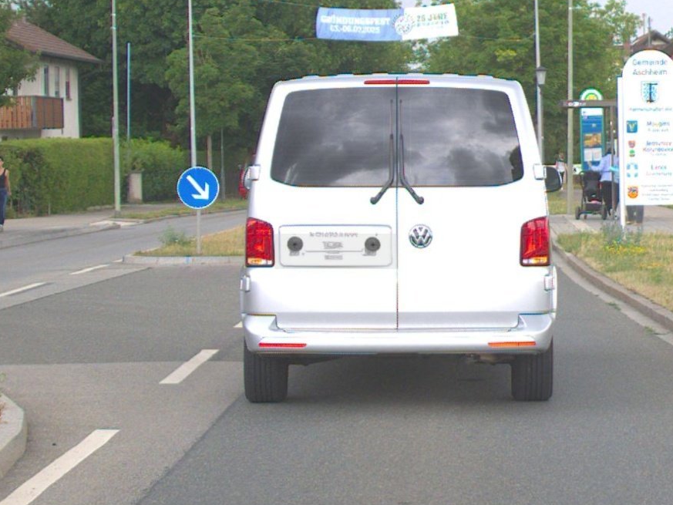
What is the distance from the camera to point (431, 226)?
14.8 meters

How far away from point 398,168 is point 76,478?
316 centimetres

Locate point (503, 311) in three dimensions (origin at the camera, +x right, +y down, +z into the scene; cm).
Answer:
(94, 33, 1489)

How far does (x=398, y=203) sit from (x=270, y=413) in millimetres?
1563

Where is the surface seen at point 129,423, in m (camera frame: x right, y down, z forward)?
(-1.16, 0.95, 14.93)

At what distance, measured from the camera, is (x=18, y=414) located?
47.0ft

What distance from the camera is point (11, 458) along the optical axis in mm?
12386

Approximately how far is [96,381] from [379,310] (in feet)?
11.3

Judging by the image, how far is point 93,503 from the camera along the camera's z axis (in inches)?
459

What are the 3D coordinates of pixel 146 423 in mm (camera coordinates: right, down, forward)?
(-1060, 953, 14942)

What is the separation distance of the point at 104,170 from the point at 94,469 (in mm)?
64409

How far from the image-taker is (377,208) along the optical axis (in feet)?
48.9

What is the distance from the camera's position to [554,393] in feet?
50.2

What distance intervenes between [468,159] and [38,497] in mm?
4001

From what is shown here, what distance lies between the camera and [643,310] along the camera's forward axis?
83.9ft

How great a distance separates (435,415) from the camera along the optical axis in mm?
15294

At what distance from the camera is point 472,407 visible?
15760mm
